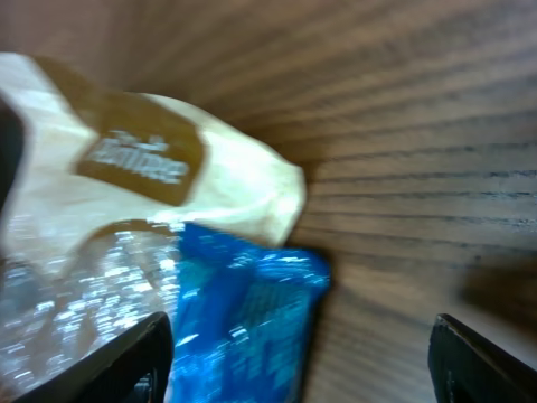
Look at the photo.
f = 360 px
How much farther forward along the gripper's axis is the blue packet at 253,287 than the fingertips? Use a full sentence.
Looking down the gripper's axis, the fingertips are behind the blue packet at 253,287 by 0.03m.
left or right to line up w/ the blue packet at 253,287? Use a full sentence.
Horizontally, the blue packet at 253,287 is offset from the gripper to the left.
